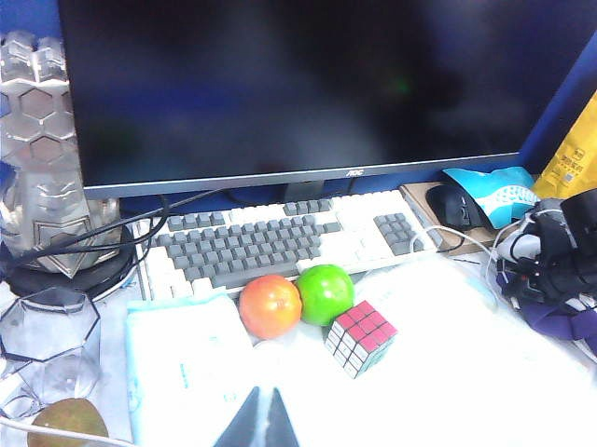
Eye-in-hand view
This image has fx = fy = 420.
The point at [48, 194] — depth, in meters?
Approx. 0.432 meters
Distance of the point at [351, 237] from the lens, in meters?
Approx. 0.645 meters
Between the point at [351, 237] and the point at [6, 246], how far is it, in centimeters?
Approx. 43.9 centimeters
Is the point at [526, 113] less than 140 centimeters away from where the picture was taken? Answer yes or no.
Yes
